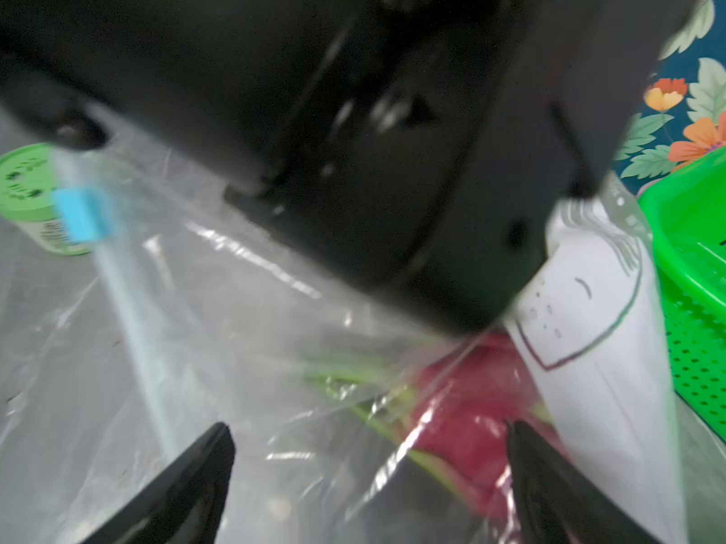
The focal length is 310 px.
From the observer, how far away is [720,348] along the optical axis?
0.210 m

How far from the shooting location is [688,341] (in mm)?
225

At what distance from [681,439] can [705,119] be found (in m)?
0.329

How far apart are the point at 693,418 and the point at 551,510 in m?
0.290

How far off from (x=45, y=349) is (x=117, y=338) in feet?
0.138

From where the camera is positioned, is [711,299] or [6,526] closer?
[6,526]

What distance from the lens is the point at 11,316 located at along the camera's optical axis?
21.2 centimetres

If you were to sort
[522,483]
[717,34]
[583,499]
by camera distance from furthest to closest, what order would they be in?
1. [717,34]
2. [522,483]
3. [583,499]

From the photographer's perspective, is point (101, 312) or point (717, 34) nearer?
point (101, 312)

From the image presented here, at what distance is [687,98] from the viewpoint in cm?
34.6

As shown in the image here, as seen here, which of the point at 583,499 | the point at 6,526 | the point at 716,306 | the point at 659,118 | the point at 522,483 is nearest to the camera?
the point at 583,499

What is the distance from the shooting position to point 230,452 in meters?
0.095

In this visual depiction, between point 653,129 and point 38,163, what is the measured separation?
62.6cm

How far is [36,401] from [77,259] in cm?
10.4

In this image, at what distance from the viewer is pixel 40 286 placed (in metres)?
0.226

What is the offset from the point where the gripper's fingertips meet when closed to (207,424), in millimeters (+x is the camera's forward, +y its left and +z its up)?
(104, 102, -45)

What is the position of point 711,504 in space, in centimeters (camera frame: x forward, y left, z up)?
(22.3, -24.6, -15.4)

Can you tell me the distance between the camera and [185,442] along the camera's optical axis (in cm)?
19.2

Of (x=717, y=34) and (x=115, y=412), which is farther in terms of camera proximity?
(x=717, y=34)

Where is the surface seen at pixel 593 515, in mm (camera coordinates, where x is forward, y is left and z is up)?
(63, -46, -46)

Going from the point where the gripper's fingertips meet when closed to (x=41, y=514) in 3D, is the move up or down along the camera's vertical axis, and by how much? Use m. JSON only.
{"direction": "down", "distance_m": 0.072}

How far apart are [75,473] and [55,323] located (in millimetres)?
100

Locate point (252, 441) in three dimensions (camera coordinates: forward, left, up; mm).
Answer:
(198, 72, -102)

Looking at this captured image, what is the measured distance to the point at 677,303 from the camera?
21.5cm

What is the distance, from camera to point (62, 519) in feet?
0.537

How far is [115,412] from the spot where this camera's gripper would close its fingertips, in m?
0.187

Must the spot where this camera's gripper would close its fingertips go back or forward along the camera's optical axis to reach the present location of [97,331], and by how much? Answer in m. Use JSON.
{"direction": "forward", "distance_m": 0.120}
